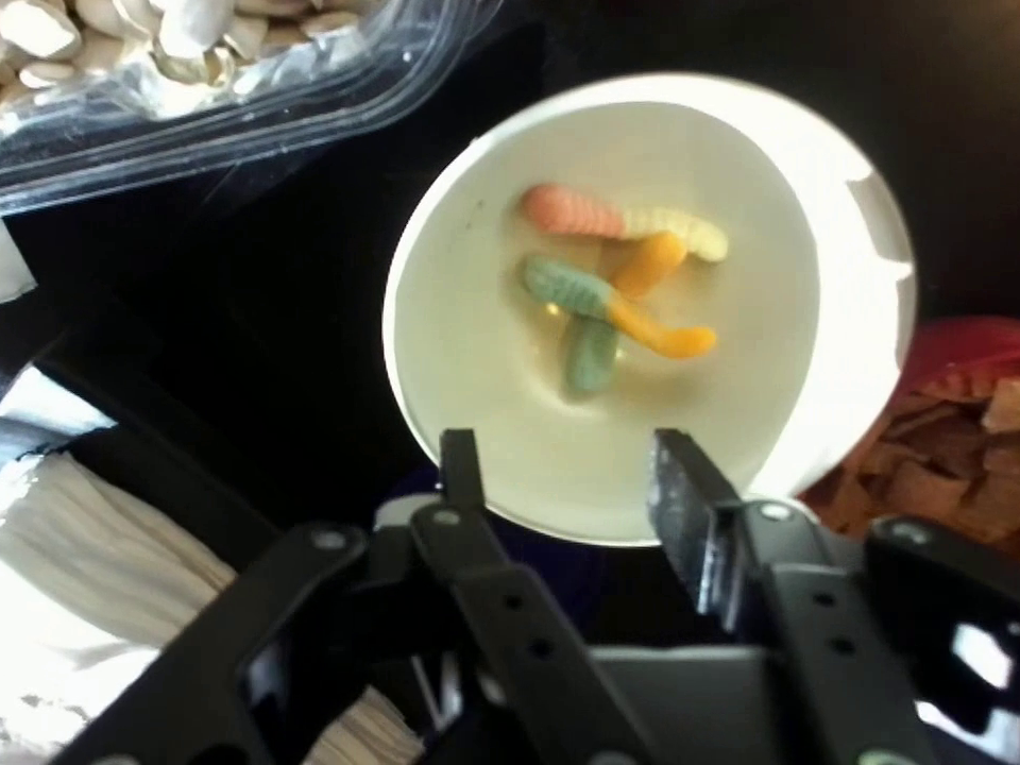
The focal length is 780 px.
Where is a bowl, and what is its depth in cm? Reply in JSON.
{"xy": [475, 373], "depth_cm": 20.0}
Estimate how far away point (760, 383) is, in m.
0.202
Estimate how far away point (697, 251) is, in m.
0.204
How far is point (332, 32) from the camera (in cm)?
16.0
